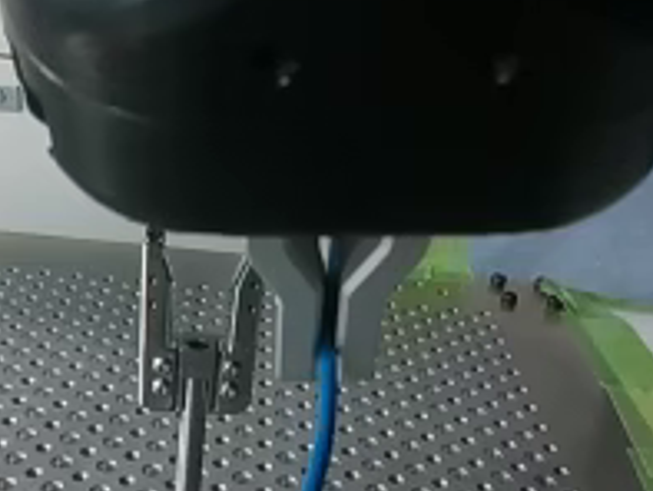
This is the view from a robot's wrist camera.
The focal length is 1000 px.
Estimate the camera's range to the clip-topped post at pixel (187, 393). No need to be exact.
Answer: 28 centimetres
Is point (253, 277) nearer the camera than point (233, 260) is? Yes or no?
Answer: yes
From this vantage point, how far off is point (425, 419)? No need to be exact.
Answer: 51 centimetres
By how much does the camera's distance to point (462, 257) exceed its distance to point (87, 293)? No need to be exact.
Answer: 12 centimetres
